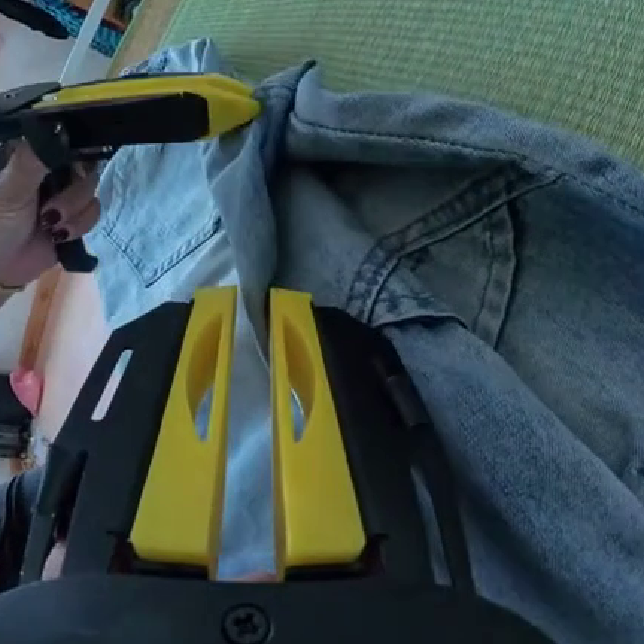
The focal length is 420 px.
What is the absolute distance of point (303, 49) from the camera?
406 millimetres

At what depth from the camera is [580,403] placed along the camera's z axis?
184 millimetres

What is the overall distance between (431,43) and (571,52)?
120 millimetres

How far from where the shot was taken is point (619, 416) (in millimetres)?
169

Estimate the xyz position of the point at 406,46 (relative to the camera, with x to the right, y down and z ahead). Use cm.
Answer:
(8.0, -23.2, 31.5)

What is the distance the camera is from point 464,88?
0.906ft

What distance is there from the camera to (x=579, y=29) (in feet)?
0.699

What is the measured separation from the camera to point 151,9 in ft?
2.780

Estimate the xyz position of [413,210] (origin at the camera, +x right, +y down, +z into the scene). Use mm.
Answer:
(61, -71, 266)

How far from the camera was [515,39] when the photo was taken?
248mm

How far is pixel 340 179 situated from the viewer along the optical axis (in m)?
0.296

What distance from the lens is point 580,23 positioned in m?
0.212

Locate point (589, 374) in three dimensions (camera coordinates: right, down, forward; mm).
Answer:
(130, 26, 183)
